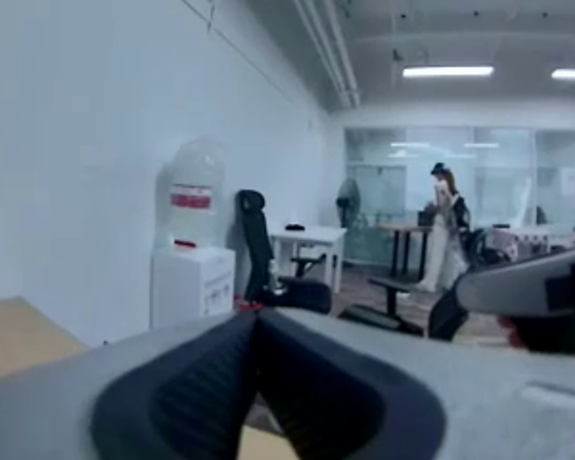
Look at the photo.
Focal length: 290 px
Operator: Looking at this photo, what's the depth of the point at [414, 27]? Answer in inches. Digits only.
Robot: 138.0
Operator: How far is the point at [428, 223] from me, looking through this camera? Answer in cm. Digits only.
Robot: 399.4
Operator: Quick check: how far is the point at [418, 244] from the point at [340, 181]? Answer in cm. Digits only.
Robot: 168.4
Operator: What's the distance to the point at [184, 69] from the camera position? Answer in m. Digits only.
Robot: 1.333
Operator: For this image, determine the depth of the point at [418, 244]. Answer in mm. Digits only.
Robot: 4590
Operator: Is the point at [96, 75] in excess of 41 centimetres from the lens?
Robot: yes
